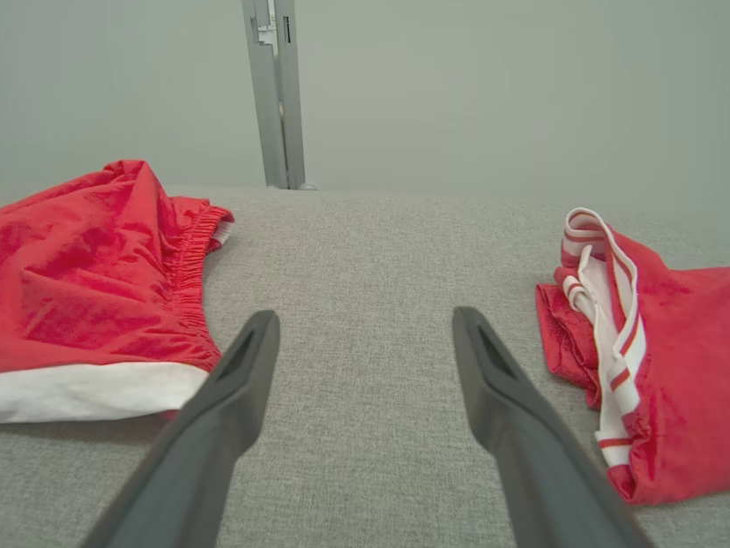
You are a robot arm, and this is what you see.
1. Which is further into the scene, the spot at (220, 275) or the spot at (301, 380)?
spot at (220, 275)
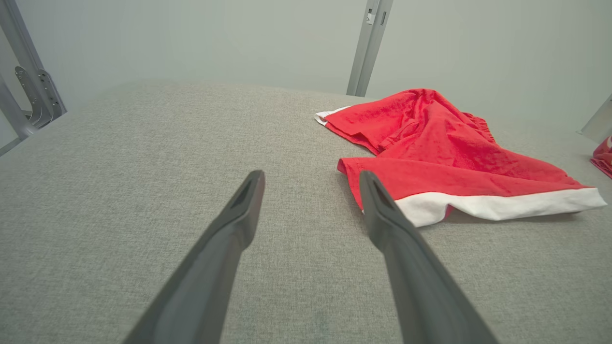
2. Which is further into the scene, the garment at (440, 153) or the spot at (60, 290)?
garment at (440, 153)
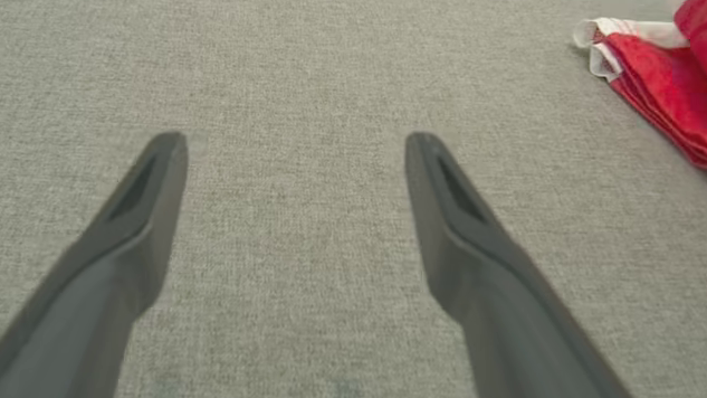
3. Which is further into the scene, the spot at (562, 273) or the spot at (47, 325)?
spot at (562, 273)
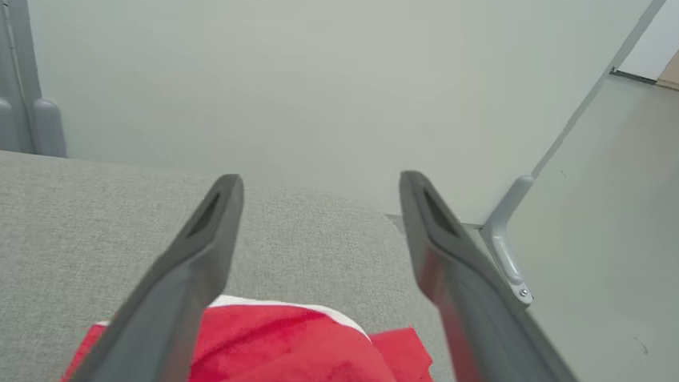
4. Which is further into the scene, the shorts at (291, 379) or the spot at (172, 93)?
spot at (172, 93)
